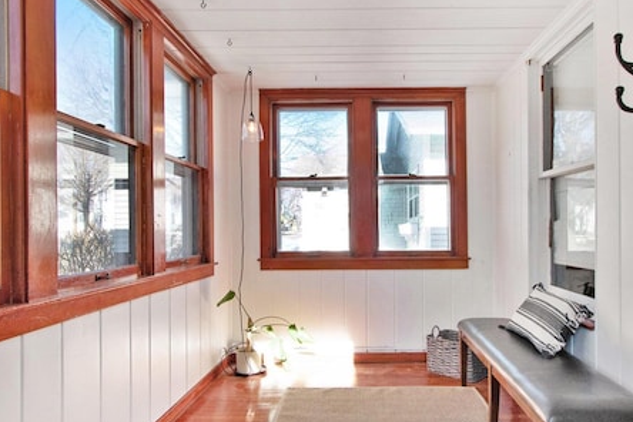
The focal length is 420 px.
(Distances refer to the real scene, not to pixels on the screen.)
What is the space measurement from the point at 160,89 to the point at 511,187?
8.05 feet

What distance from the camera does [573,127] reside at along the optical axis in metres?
2.23

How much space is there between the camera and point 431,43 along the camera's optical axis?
2.64 m

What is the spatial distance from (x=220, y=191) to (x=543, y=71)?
2539 mm

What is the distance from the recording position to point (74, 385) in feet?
5.67

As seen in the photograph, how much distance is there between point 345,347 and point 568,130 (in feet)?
7.71

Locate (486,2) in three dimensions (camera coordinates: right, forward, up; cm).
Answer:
(88, 211, 107)

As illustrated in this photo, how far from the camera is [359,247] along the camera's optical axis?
3.54m

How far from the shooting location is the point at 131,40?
2.42 m

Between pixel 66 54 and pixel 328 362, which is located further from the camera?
pixel 328 362

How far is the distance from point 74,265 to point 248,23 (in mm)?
1569

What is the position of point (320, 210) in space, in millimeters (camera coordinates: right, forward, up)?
(47, 3667, 2)

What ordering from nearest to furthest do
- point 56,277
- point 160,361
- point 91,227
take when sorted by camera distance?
point 56,277 → point 91,227 → point 160,361

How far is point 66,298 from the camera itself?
1661mm

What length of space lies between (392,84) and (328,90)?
0.55 metres

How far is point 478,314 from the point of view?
339 cm

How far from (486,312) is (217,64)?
114 inches

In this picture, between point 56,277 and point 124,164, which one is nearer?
point 56,277

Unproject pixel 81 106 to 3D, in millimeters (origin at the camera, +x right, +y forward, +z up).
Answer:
(-1000, 1994, 449)

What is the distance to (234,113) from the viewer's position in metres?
3.75

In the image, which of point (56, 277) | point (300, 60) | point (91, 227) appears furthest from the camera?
point (300, 60)

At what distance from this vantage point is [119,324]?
2031 mm

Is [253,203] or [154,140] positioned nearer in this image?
[154,140]
